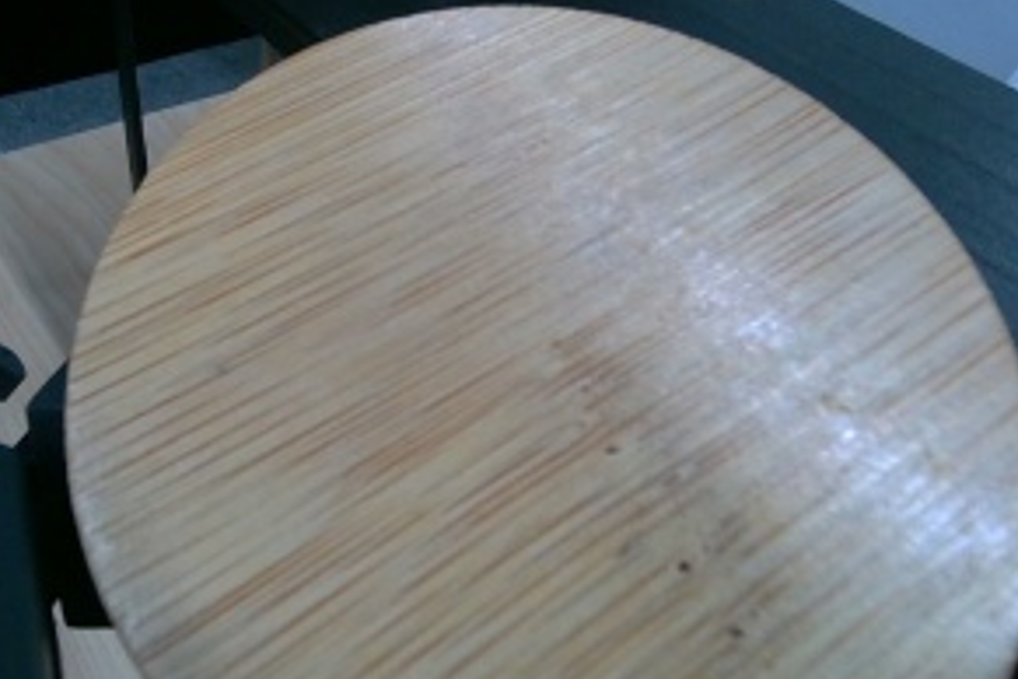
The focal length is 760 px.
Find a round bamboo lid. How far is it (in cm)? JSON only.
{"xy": [550, 355], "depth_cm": 6.8}
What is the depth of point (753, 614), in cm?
5.8
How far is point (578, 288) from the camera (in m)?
0.072
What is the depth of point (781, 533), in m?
0.061
